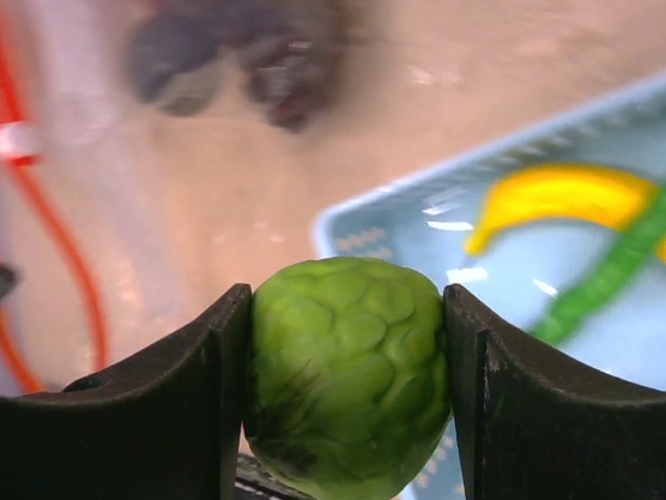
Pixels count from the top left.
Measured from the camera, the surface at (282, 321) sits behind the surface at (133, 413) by 56 millimetres.
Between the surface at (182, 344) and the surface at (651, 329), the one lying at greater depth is the surface at (651, 329).
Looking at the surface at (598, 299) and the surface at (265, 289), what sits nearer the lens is the surface at (265, 289).
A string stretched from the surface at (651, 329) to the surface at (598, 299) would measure 51 millimetres.
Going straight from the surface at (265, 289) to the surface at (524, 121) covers 240 millimetres.
